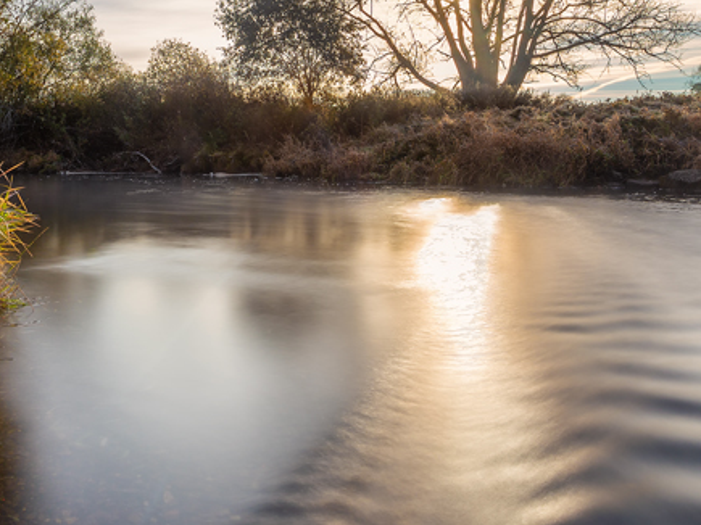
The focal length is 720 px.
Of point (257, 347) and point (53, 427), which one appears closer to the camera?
point (53, 427)

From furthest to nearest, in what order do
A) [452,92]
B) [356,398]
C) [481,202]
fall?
1. [452,92]
2. [481,202]
3. [356,398]

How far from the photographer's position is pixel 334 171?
18090mm

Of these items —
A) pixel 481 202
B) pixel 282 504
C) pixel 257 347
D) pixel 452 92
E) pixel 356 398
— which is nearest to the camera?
pixel 282 504

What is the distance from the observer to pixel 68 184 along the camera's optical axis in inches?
756

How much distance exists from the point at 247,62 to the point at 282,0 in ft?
6.91

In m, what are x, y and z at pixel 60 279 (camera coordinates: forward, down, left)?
(6.93, 0.18, 2.94)

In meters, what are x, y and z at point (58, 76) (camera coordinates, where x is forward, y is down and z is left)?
(22.78, -6.37, 9.98)

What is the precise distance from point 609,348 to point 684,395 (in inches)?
35.7

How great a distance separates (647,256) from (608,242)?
97 centimetres

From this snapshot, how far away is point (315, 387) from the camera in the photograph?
4304 millimetres

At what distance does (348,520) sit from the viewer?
9.32ft

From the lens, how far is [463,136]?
56.6ft

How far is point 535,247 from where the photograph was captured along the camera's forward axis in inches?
365

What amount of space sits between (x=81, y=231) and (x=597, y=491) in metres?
8.86

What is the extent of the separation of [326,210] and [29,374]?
926cm

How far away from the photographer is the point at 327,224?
1141 centimetres

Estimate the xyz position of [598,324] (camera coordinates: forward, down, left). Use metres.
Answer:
(5.91, 0.42, -1.76)

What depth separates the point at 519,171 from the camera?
16.3 m

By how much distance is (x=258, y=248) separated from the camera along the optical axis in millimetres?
9208

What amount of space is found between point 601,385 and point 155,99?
20508mm

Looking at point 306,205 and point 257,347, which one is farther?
point 306,205

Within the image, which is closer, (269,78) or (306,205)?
(306,205)
